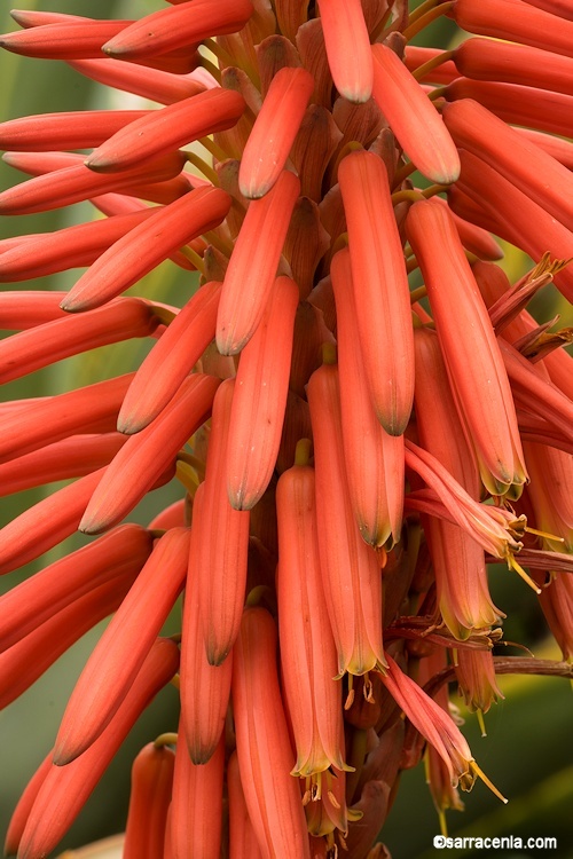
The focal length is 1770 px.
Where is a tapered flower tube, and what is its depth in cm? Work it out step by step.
Position in the image: (307, 629)
Endpoints: (297, 447), (318, 797)
Span in pixels = √((318 - 297)² + (797 - 447)²) = 351 px
Physical span ≈ 3.9 cm
Distance = focal length · physical span / span in pixels = 1770 · 3.9 / 351 = 19.7 cm
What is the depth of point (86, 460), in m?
0.223
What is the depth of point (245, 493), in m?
0.186
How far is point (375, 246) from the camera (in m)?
0.197
